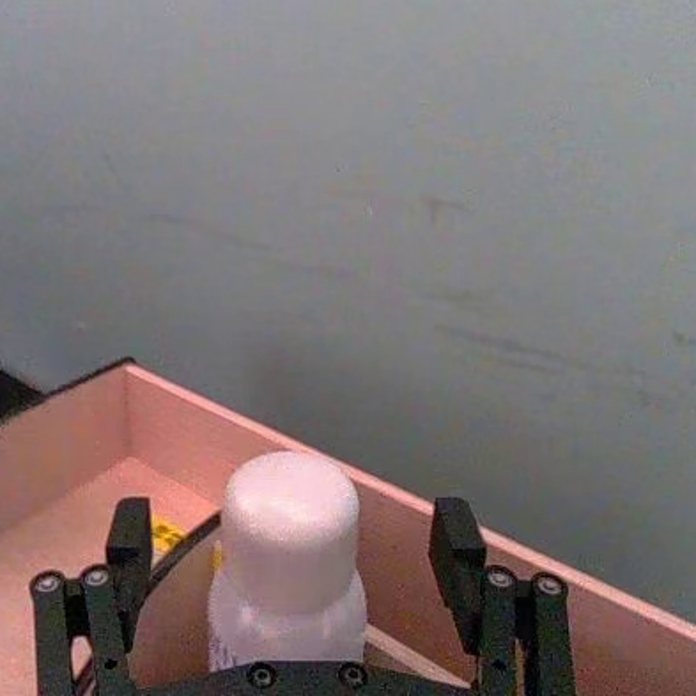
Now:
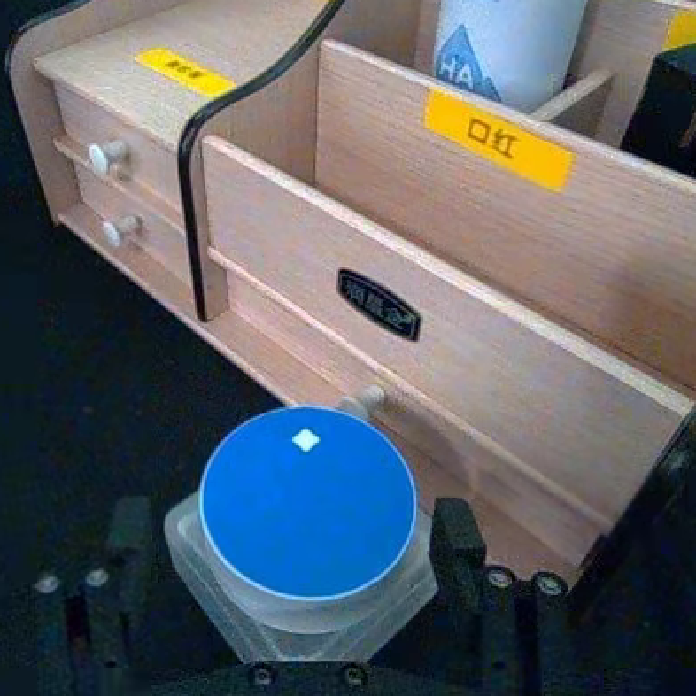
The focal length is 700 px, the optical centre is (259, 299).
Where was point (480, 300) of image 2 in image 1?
out of view
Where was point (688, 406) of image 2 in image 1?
out of view
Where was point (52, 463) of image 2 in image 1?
out of view
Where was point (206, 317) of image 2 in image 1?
out of view
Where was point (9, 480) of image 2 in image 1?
out of view
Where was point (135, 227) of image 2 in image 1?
out of view
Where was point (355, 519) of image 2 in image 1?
out of view
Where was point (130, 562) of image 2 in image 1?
on the gripper
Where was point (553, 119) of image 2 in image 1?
out of view
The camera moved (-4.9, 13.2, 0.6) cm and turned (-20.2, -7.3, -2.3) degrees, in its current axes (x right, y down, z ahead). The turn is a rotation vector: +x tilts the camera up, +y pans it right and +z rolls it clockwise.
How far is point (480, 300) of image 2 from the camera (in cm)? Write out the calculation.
Match in image 1: out of view, so can't triangulate
Depth ≈ 17.1 cm
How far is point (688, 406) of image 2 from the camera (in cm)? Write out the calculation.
Match in image 1: out of view, so can't triangulate
Depth ≈ 14.4 cm
